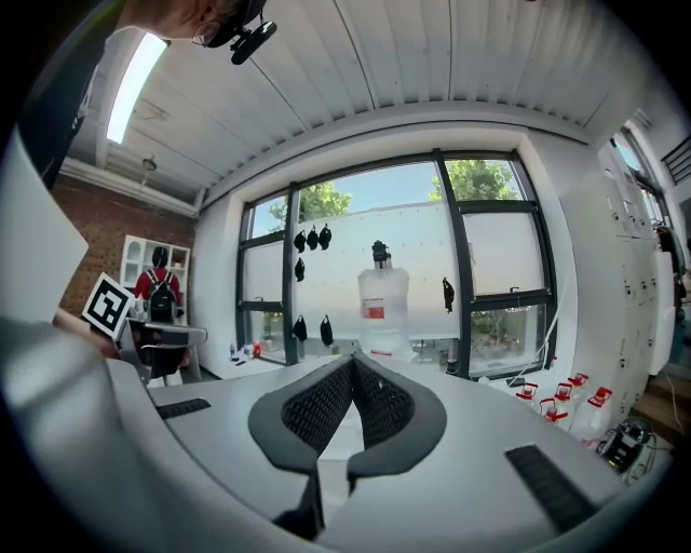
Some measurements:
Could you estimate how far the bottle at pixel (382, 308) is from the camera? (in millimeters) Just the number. 771
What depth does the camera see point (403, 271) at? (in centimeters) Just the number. 82.0
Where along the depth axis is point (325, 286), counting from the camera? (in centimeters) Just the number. 161.6
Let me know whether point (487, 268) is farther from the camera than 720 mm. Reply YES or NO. YES
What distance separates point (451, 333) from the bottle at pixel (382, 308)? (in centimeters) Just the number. 88.4
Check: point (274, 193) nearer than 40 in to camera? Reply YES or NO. NO
